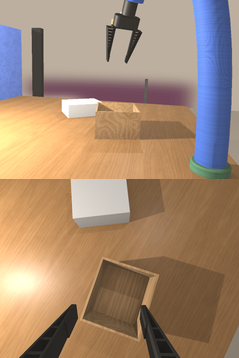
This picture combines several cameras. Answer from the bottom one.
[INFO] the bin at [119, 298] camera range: 35 cm
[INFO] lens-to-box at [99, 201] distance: 34 cm
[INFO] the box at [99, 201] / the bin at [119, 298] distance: 29 cm
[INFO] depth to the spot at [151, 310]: 35 cm
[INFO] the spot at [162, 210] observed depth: 39 cm
